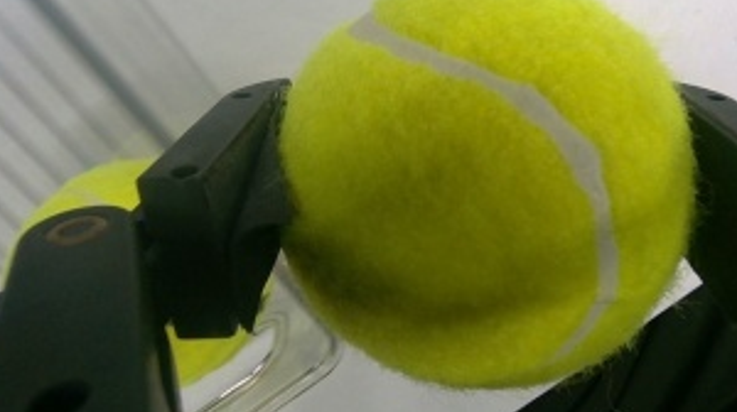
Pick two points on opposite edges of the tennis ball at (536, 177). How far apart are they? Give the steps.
Real size: about 6.4 cm
Edge pixels: (288, 177), (694, 177)
Size in the image = 694 - 288 = 406 px
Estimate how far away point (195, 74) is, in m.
0.175
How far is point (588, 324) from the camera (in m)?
0.078
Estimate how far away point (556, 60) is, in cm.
7.5
